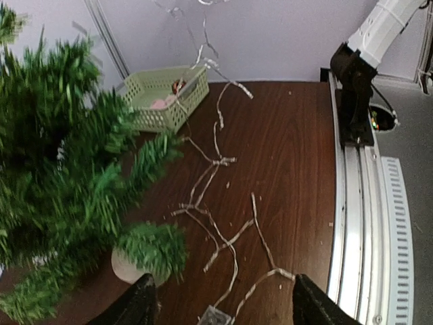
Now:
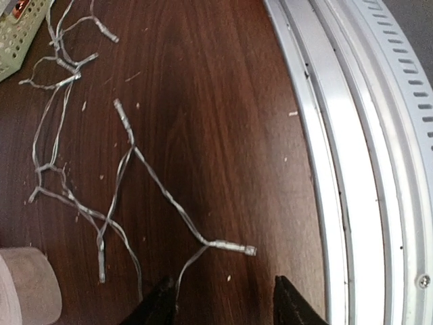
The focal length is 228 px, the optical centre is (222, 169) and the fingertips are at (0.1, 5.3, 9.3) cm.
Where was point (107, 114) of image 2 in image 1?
[242, 196]
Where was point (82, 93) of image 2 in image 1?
[227, 177]
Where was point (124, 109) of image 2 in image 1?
[255, 199]
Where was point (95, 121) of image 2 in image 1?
[234, 196]
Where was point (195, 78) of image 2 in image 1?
[292, 195]
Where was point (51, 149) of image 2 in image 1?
[197, 197]
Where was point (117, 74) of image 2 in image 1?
[252, 176]
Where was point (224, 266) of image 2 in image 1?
[280, 281]
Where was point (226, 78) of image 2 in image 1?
[306, 200]
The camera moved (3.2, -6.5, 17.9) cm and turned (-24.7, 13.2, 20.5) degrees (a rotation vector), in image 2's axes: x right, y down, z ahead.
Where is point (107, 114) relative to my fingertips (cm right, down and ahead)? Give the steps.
Same point in image 1: (242, 196)
Lens distortion: too large to triangulate
Depth ≈ 17.5 cm
Right of the camera ≈ -9.9 cm
Down from the camera ≈ -4.7 cm
From the fingertips = (right, down, depth) - fingertips = (-9.9, -4.7, 17.5) - (0.1, 5.3, 9.3) = (-10.0, -10.0, 8.2) cm
Between the fingers? no
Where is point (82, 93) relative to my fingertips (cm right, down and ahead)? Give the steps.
Same point in image 1: (227, 177)
Lens distortion: too large to triangulate
Depth ≈ 18.8 cm
Right of the camera ≈ -13.8 cm
Down from the camera ≈ -7.5 cm
From the fingertips = (right, down, depth) - fingertips = (-13.8, -7.5, 18.8) - (0.1, 5.3, 9.3) = (-13.9, -12.8, 9.5) cm
Between the fingers? no
